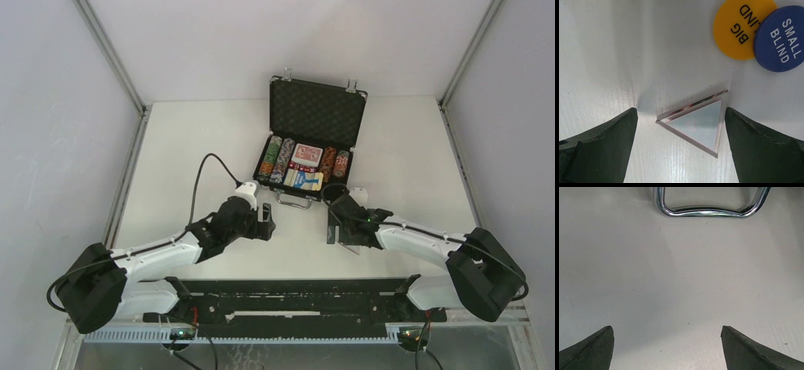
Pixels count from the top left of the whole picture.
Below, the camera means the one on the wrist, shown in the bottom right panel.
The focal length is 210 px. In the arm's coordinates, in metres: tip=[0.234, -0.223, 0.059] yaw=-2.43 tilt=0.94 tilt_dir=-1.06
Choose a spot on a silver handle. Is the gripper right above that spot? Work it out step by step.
Silver handle: at (708, 209)
Spot straight below the gripper: (653, 326)
Offset right in the picture ~ 0.055 m
Offset up in the picture ~ 0.115 m
Picture right, in the arm's axes = (cos(yaw), sin(yaw)) = (cos(-2.43), sin(-2.43)) = (-0.757, -0.653)
Picture up, in the arm's axes = (-sin(yaw), cos(yaw)) = (0.653, -0.757)
Move = offset right * picture right + offset up * picture up = 0.055 * (-0.757, -0.653) + 0.115 * (0.653, -0.757) = (0.033, -0.123) m
New position = tip + move = (0.234, -0.223) + (0.033, -0.123) = (0.267, -0.346) m
Distance to move = sqrt(0.033**2 + (-0.123)**2) = 0.127 m
Lined up (within 0.02 m)? 0.127 >= 0.02, so no
